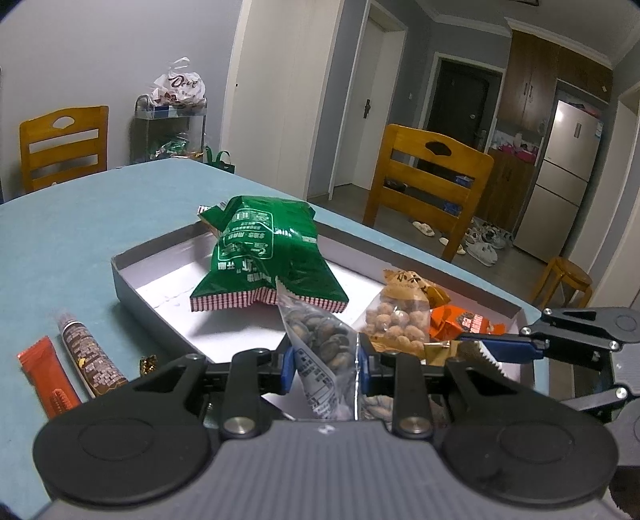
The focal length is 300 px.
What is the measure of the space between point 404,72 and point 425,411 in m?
3.534

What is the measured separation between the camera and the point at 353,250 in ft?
0.955

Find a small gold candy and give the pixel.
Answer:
(148, 363)

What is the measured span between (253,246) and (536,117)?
11.407ft

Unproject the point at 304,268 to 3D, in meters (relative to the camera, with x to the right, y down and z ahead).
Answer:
(-0.014, 0.001, 0.204)

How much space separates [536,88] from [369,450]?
360.1cm

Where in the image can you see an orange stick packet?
(48,376)

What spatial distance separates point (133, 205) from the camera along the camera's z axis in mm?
356

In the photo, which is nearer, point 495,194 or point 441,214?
point 441,214

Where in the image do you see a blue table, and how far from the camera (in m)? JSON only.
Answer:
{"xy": [80, 224], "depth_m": 0.285}

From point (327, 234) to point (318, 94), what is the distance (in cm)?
208.6

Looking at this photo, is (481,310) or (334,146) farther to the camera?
(334,146)

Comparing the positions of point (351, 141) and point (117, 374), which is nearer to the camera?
point (117, 374)

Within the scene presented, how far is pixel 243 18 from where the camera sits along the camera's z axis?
3.897 feet

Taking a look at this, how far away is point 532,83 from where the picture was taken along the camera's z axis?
2104mm

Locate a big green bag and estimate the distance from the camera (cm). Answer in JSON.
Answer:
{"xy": [264, 256], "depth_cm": 19.3}

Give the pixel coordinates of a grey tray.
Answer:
(132, 276)

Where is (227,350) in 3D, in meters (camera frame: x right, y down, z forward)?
(-0.064, 0.055, 0.183)

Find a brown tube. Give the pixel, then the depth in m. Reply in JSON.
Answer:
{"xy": [86, 352], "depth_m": 0.133}

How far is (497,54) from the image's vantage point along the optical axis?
2.395m

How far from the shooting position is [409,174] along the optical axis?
100.5cm

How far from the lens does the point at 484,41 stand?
7.907 ft

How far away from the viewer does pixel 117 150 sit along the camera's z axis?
3.542 feet
